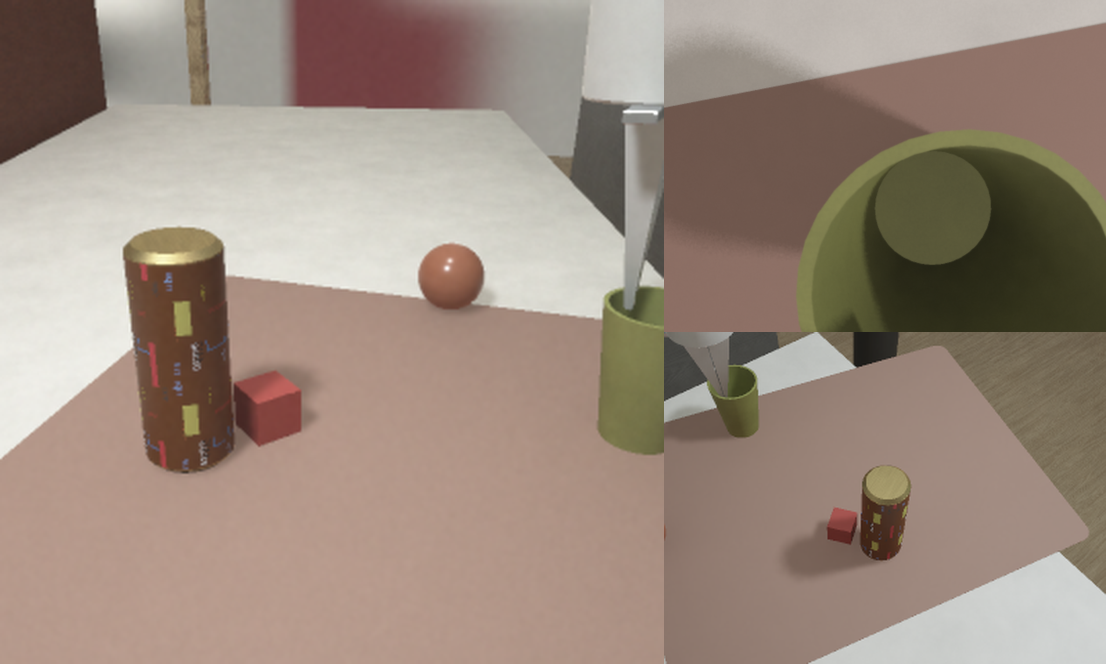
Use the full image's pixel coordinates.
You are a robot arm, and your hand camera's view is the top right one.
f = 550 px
> Camera-to-cup @ (967, 276) range, in cm?
17.8 centimeters
> how far between the cup @ (967, 276) and pixel (758, 169)
Answer in cm.
8.0 centimeters
> the depth at pixel (792, 162), in cm?
19.3 centimeters
> In this picture, how far from the camera is pixel (733, 187), in cm?
19.5 centimeters
> distance camera pixel (773, 23)
Answer in cm.
18.8 centimeters
> How far off is pixel (1046, 79) from whoever took this picture, in cm?
18.8 centimeters
